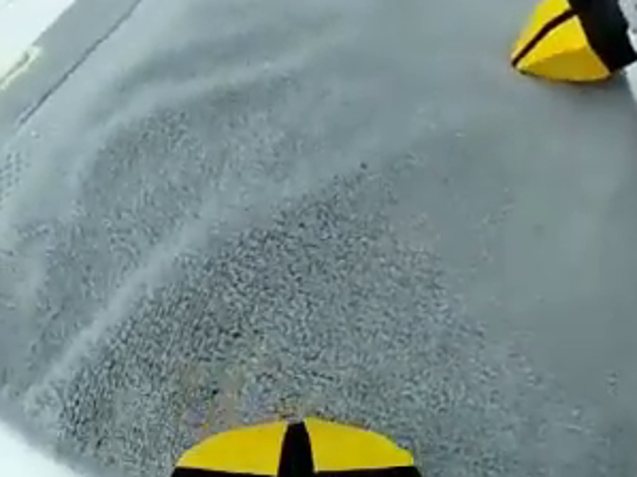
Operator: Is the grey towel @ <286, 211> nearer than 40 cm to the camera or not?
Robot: yes
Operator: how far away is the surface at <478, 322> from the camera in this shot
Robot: 13.7 cm
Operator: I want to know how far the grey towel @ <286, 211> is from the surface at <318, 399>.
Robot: 6.7 cm
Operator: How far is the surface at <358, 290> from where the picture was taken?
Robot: 14.5 cm
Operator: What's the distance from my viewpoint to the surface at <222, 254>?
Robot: 15.2 cm
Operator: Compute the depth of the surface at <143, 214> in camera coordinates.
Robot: 16.3 cm
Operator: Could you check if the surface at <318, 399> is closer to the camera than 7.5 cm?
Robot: no
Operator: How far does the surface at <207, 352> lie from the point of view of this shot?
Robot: 13.4 cm
